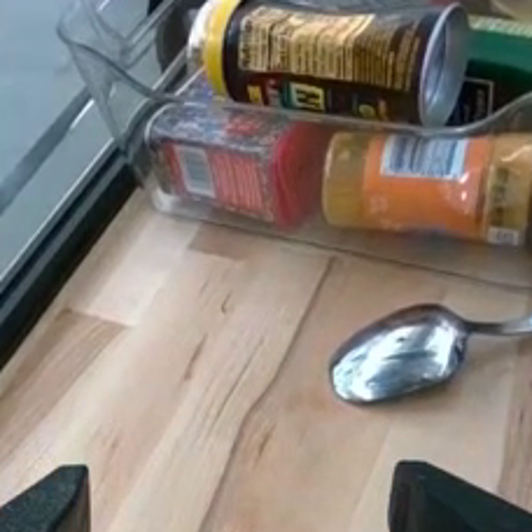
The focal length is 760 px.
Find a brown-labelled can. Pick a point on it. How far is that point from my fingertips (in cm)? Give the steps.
Where the fingertips would meet: at (242, 494), depth: about 11.0 cm
Brown-labelled can: at (297, 59), depth: about 32.4 cm
Forward = object depth - fingertip depth = 32.4 - 11.0 = 21.4 cm
Right of the fingertips: about 4.4 cm
Down from the fingertips: about -14.9 cm
Total distance = sqrt(forward^2 + right^2 + down^2) = sqrt(21.4^2 + 4.4^2 + (-14.9)^2) = 26.4 cm
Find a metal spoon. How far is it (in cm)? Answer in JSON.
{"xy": [402, 355], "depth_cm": 31.4}
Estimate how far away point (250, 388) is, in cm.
32.9
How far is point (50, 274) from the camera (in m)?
0.394
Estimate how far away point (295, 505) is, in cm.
29.0
